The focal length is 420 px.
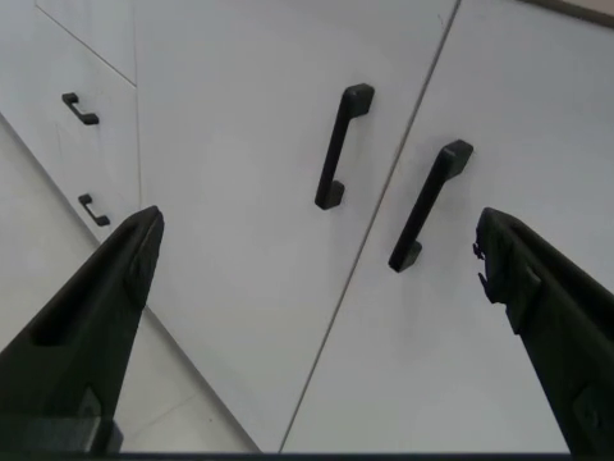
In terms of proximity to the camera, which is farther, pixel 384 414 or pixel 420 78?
pixel 384 414

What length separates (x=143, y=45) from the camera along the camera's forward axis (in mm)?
504

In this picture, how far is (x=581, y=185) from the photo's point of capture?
21.0 centimetres

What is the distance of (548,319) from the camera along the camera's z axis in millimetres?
89

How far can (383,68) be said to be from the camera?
272 mm

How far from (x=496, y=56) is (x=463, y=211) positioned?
0.296ft

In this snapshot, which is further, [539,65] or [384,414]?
[384,414]

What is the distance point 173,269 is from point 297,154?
1.325 feet

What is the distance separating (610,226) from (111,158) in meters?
0.696

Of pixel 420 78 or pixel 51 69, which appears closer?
pixel 420 78

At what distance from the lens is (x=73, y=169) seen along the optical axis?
34.22 inches

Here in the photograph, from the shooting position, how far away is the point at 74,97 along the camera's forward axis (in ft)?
2.310

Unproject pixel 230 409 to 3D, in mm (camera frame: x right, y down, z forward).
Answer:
(-129, 299, 691)

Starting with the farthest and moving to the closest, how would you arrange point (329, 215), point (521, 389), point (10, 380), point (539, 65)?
point (329, 215)
point (521, 389)
point (539, 65)
point (10, 380)

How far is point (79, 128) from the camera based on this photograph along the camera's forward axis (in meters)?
0.757

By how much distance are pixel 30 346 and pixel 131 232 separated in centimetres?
3.9

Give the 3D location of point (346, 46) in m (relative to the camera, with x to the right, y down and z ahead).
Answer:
(0.026, -0.127, 0.287)

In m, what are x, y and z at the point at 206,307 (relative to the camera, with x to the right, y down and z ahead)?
(-0.154, 0.117, 0.628)

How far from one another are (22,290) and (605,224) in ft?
3.425

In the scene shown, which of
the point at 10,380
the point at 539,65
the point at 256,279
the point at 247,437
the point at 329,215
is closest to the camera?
the point at 10,380

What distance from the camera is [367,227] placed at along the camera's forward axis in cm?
32.9

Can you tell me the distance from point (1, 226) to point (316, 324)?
0.983 m

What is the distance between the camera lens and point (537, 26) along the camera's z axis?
20.1cm
